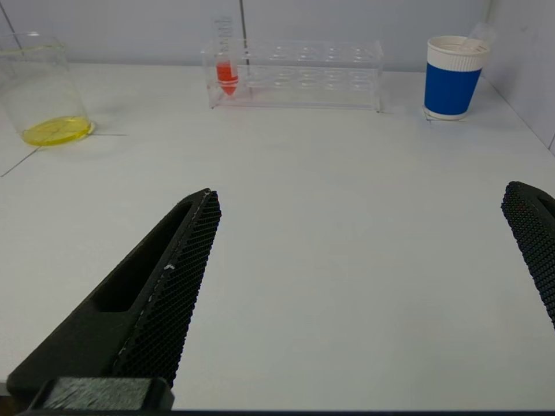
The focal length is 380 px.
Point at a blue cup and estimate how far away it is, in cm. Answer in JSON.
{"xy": [454, 64], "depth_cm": 45.3}
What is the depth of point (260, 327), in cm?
24.8
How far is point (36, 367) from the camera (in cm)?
6.5
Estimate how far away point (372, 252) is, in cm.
30.6
